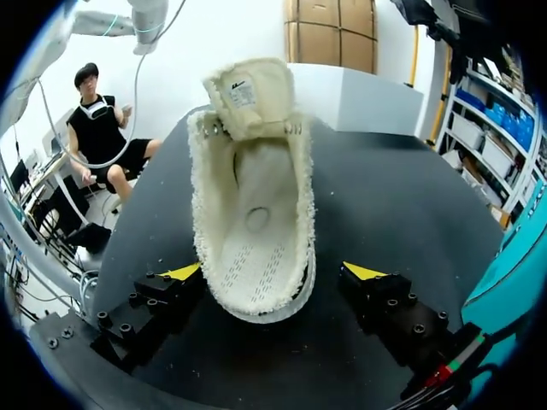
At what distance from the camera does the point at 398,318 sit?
0.152ft

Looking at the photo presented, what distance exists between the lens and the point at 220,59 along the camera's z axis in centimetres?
102.1

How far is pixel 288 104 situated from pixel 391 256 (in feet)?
0.584

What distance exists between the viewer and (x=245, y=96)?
0.519 ft

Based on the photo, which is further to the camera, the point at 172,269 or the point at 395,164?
the point at 395,164

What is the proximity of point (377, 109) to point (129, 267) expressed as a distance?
19.88 inches

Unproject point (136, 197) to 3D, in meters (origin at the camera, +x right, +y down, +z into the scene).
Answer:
(-0.201, -0.008, 0.205)

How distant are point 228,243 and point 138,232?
0.395ft

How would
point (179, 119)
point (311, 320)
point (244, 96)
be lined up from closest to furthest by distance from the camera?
point (311, 320) → point (244, 96) → point (179, 119)

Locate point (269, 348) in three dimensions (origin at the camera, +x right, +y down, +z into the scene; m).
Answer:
(-0.004, 0.099, 0.093)

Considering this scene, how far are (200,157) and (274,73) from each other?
10.4 centimetres

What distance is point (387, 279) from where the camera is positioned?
0.069 meters

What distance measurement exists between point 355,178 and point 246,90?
0.176m

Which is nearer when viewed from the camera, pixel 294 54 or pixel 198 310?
pixel 198 310

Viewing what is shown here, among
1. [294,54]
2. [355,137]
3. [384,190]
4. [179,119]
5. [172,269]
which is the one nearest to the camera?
[172,269]

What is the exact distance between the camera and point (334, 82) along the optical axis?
29.2cm

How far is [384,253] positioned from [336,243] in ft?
0.165

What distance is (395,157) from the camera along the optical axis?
0.916 feet

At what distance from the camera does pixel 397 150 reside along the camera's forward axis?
0.988 feet

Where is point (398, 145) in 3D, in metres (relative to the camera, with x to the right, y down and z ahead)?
(0.278, -0.129, 0.322)

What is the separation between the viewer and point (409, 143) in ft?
1.123

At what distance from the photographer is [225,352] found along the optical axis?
3.54 inches
